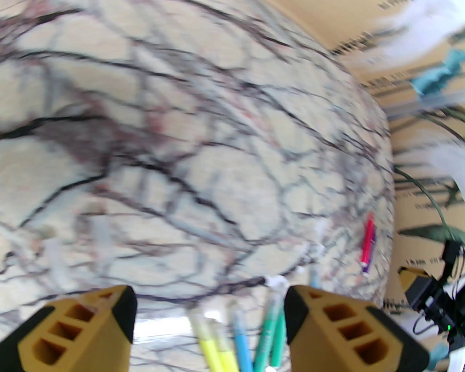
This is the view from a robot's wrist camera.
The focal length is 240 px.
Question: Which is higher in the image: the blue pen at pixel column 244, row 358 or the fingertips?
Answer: the fingertips

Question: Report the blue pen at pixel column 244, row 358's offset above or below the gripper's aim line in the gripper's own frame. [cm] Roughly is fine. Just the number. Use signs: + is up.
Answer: -20

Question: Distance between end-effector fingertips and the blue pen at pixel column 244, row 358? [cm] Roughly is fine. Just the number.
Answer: 21

